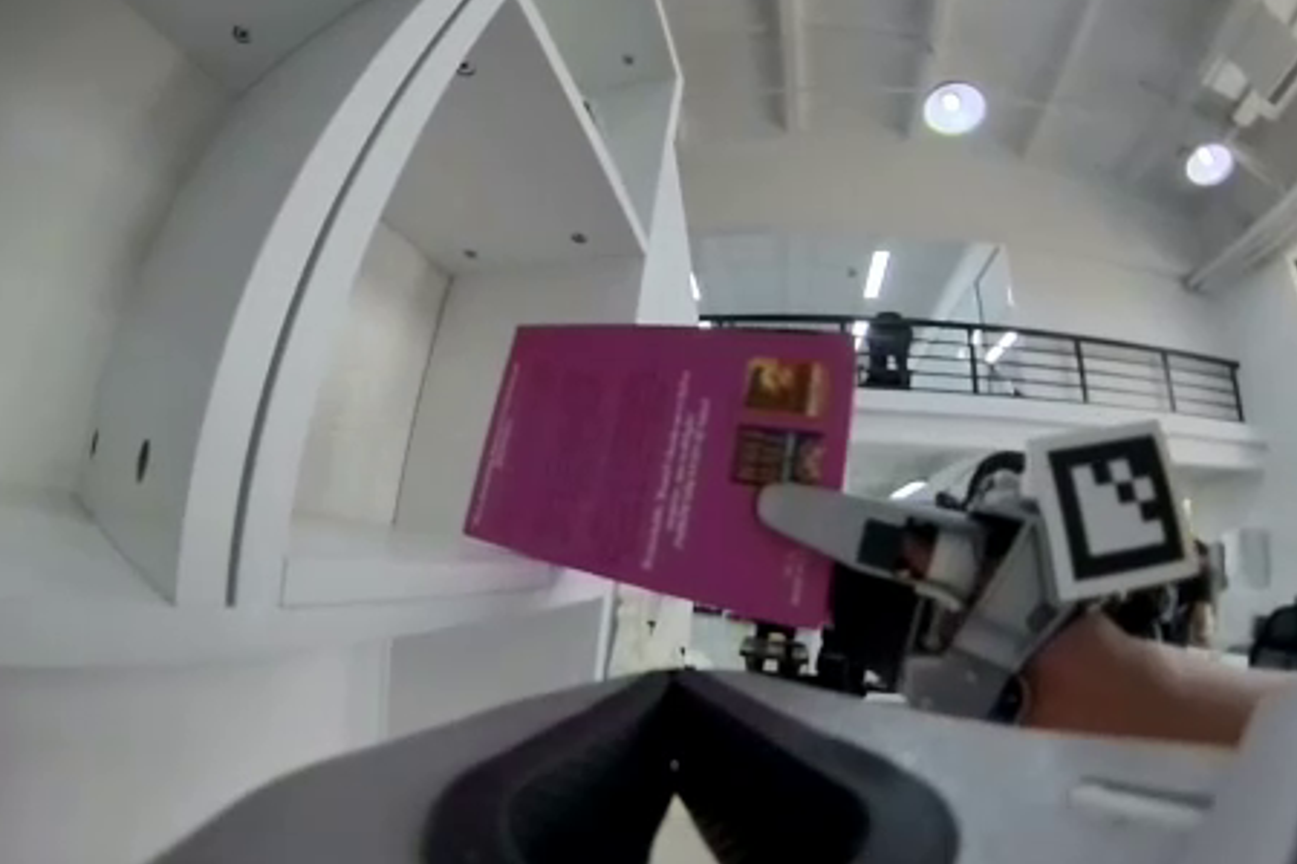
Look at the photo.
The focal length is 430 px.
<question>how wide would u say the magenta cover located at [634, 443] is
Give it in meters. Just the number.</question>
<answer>0.142</answer>
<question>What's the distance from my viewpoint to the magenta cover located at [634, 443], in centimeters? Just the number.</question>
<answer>23.6</answer>
